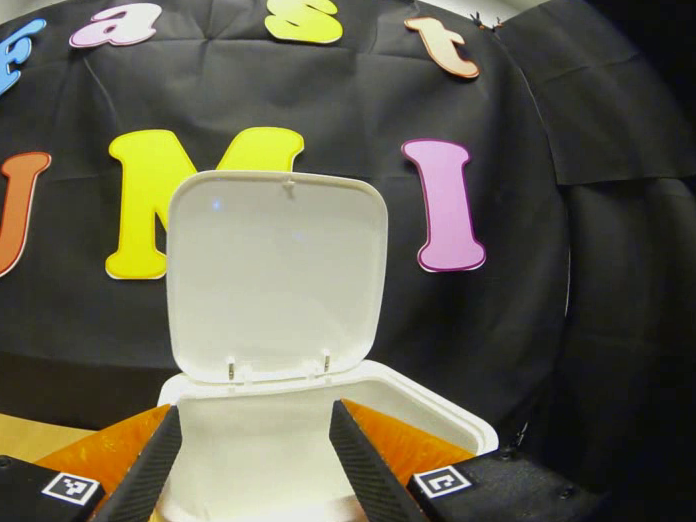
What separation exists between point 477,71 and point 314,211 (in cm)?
79.0

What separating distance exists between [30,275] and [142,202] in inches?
10.04

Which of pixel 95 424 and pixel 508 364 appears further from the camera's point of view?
pixel 508 364

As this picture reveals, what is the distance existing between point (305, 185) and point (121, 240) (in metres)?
0.356

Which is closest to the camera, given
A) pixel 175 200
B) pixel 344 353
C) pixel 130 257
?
pixel 175 200

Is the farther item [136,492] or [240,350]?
[240,350]

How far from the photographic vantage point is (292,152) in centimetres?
52.0

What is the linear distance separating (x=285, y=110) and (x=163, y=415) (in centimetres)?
56.8

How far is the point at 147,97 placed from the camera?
42.2cm

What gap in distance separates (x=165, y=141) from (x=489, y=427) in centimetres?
59.4

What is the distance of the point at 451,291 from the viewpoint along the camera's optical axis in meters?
0.633

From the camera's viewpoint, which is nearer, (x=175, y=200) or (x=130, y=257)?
(x=175, y=200)

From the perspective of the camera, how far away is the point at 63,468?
0.049 metres

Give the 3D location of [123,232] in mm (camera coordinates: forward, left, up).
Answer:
(413, 350, 57)

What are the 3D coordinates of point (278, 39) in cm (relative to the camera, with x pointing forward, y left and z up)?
(51.2, 9.9, 53.2)

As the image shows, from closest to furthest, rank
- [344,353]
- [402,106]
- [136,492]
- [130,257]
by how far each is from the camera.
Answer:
1. [136,492]
2. [344,353]
3. [130,257]
4. [402,106]

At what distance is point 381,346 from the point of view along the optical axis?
602 millimetres

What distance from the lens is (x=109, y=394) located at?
0.385 metres

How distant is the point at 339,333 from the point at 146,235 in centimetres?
36.2

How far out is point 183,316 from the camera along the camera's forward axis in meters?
0.218

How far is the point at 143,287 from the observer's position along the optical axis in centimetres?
42.6

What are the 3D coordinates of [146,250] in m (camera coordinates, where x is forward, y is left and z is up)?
(0.429, 0.313, 0.022)

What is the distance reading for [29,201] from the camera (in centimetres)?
33.4
